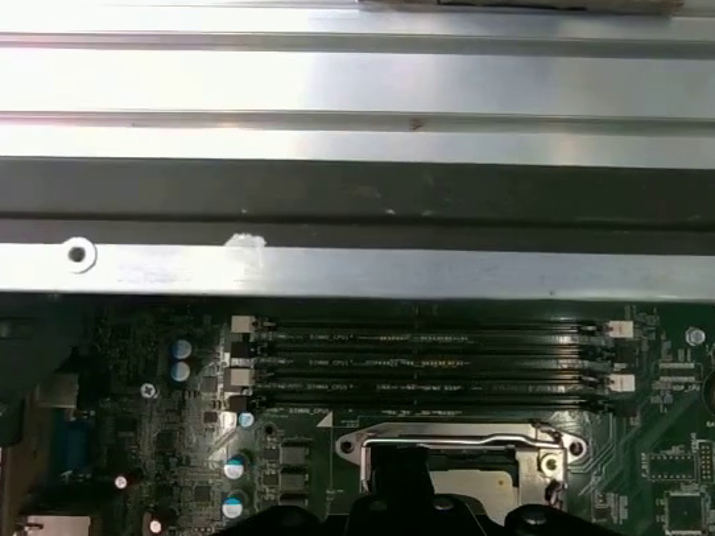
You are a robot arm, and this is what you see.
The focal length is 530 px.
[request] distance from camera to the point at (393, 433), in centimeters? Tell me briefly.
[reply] The camera is separated from the point at (393, 433) by 21.2 cm.
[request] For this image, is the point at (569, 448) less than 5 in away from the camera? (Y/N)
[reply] N
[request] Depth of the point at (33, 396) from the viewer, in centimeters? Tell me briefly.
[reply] From where the picture was taken, the point at (33, 396) is about 19.1 cm away.
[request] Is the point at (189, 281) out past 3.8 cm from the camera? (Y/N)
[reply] Y
